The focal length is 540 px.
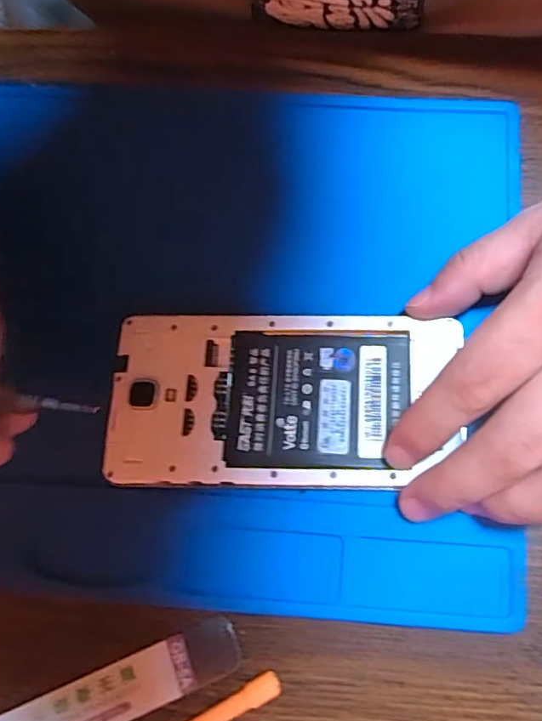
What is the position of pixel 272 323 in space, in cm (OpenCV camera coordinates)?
(0.4, -1.5, 22.5)

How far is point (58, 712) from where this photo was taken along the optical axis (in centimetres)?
21.2

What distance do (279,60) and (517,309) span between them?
201mm

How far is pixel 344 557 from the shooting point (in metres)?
0.204

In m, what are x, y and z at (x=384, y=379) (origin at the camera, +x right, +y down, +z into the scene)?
(0.048, 0.008, 0.214)

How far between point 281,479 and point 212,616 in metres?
0.059

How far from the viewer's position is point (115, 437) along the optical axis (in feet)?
0.743

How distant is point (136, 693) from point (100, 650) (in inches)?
0.83

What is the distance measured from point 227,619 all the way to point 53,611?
0.068m

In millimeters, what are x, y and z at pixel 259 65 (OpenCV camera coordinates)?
(-3, -156, 288)

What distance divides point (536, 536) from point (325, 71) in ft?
0.793

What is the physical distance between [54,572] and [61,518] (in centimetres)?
2.0

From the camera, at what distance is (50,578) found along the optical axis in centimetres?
22.6

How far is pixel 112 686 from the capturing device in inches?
8.29

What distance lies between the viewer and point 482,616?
188mm

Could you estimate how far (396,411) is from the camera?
210mm

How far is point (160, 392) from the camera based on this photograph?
22.6 centimetres

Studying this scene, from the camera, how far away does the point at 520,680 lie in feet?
0.605
